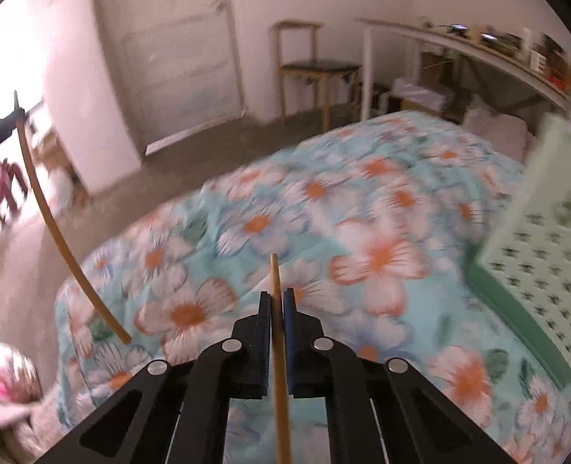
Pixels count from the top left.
(1) what is distance of point (x=321, y=368) to the camera
Solution: The camera is 6.9 centimeters from point (x=321, y=368).
(2) Which is the closer of the two, point (x=263, y=238) or point (x=400, y=52)?
Solution: Point (x=263, y=238), it seems.
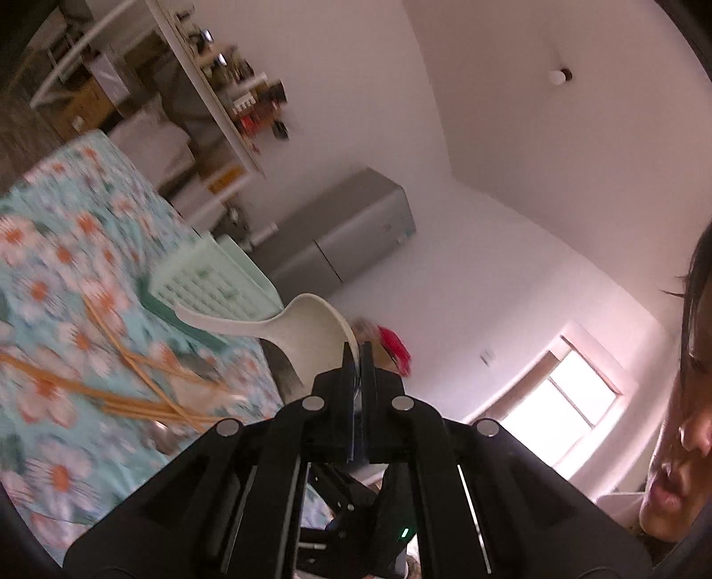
(3) what is distance of point (x=236, y=426) to the camera
Solution: The camera is 6.4 centimeters from point (x=236, y=426).
(4) Which is the closer of the two, point (x=148, y=418) or point (x=451, y=135)?
Solution: Point (x=148, y=418), it seems.
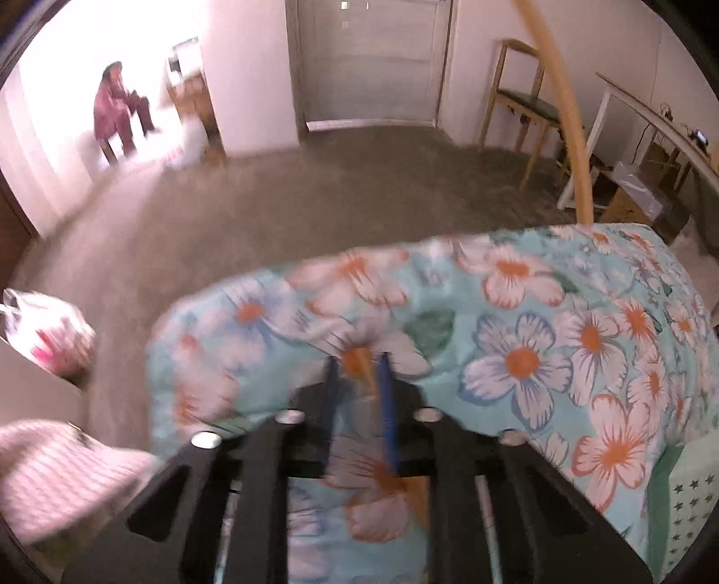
(5) what is distance of point (x=281, y=170) to the camera
Solution: The camera is 109.6 centimeters from point (x=281, y=170).
(6) Which is the closer of the two, point (x=166, y=214) or point (x=578, y=412)?
Solution: Point (x=578, y=412), it seems.
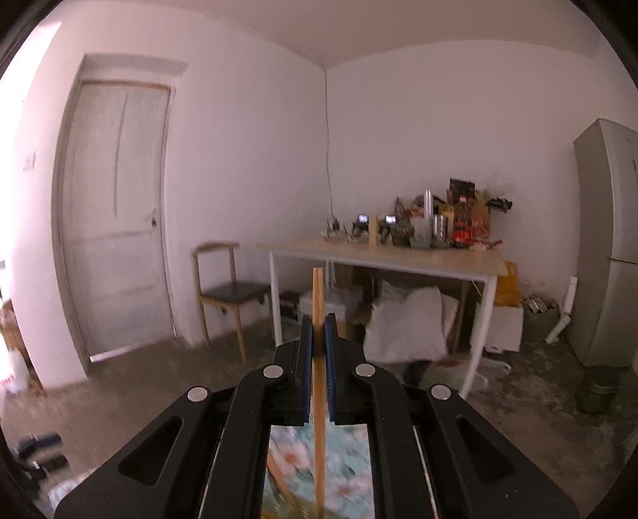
(7) what is distance of point (x=483, y=157) to the camera
Solution: The camera is 153.1 centimeters from point (x=483, y=157).
(8) Which is the closer of the two, point (x=331, y=158) or point (x=360, y=109)?
Solution: Point (x=360, y=109), it seems.
